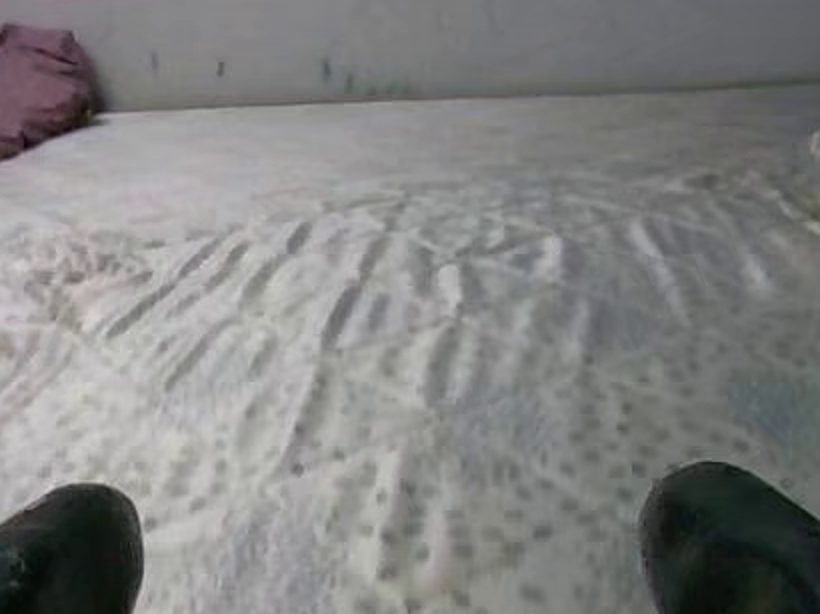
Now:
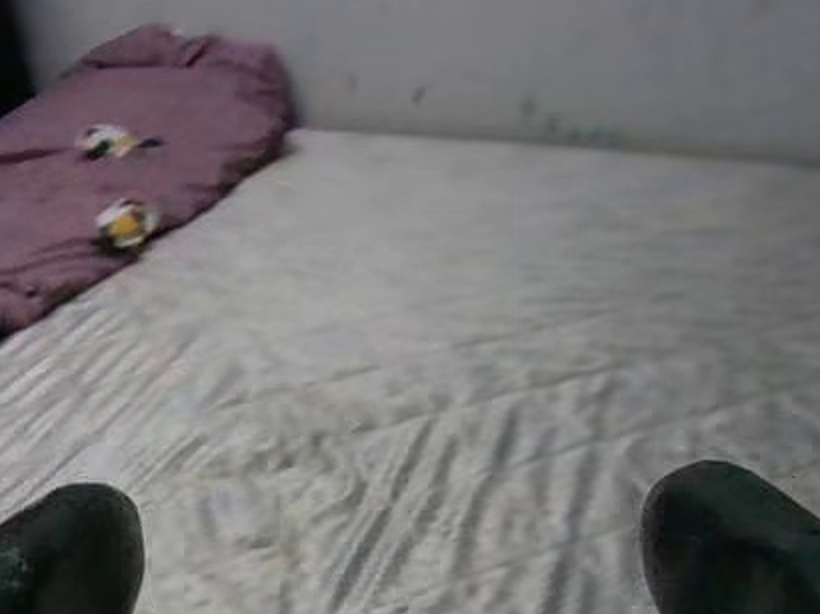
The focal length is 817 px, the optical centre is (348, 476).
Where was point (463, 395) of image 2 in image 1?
[256, 218]
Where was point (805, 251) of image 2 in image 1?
[581, 130]
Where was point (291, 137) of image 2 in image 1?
[96, 116]
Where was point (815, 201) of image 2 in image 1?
[588, 107]
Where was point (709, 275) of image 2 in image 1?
[496, 147]
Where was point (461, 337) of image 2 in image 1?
[259, 194]
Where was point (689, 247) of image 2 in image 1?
[477, 135]
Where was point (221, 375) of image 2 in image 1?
[6, 234]
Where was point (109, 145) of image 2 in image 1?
out of view
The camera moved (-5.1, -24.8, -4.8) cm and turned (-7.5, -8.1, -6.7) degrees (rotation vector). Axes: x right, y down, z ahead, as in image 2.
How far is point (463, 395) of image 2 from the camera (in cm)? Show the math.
Same point in image 1: (256, 218)
Lens distortion: small
With the camera's turn undone = (256, 218) rotated by (7.5, 8.1, 6.7) degrees = (409, 93)
Shift in y = 93 - 395 = -302 px
Pixels from centre = 93 - 476 = -383 px
Depth = (focal length · move down - pixels from centre · move ahead) / shift = (817 · (-24.8) - (-383) · (-4.8)) / (-302) = (-20261.6 - 1838.4) / (-302) = -22100 / (-302) = 73.2 cm
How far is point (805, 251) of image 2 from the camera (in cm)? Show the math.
Same point in image 1: (581, 130)
Lens distortion: small
With the camera's turn undone = (581, 130) rotated by (7.5, 8.1, 6.7) degrees = (785, 12)
Shift in y = 12 - 251 = -239 px
Pixels from centre = 12 - 476 = -464 px
Depth = (focal length · move down - pixels from centre · move ahead) / shift = (817 · (-24.8) - (-464) · (-4.8)) / (-239) = (-20261.6 - 2227.2) / (-239) = -22488.8 / (-239) = 94.1 cm
